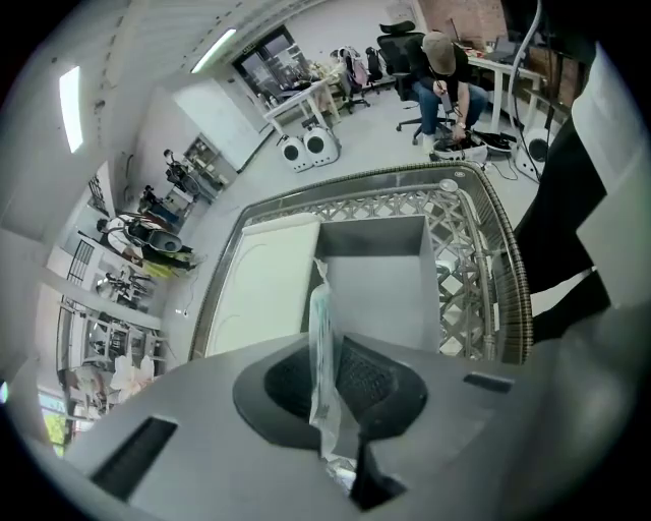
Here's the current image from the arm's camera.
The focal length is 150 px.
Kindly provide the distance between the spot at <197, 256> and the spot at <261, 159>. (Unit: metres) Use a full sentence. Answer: The estimated distance from the spot at <261, 159> to the spot at <197, 256> is 2.27 metres.
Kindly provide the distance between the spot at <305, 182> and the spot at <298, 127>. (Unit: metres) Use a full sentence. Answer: The estimated distance from the spot at <298, 127> to the spot at <305, 182> is 2.33 metres.
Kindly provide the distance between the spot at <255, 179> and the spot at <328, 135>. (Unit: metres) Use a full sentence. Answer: The estimated distance from the spot at <328, 135> to the spot at <255, 179> is 1.53 metres.
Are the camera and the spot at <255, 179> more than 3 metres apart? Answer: no
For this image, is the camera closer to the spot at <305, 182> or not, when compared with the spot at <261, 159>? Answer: yes
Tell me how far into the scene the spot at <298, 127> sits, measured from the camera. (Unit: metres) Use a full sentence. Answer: The depth at the spot at <298, 127> is 2.74 metres.
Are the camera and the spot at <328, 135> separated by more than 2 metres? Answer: no
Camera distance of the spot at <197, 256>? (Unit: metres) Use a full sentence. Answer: Along the camera's viewing axis, the spot at <197, 256> is 2.08 metres out.
